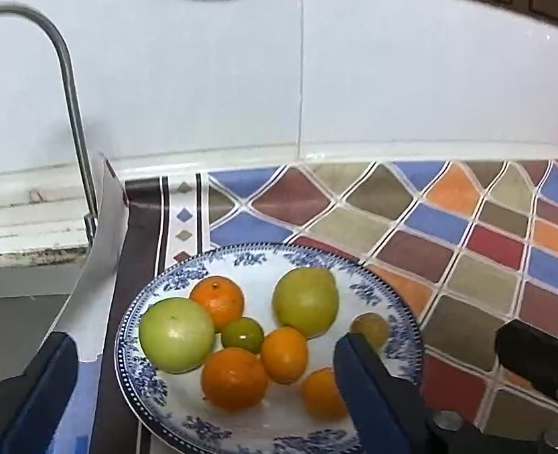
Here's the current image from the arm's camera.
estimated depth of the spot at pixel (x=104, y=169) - 35 cm
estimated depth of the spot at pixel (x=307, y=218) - 45 cm
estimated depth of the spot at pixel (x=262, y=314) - 32 cm
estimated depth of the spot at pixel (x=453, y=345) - 30 cm
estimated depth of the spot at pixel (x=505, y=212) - 49 cm
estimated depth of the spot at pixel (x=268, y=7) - 38 cm
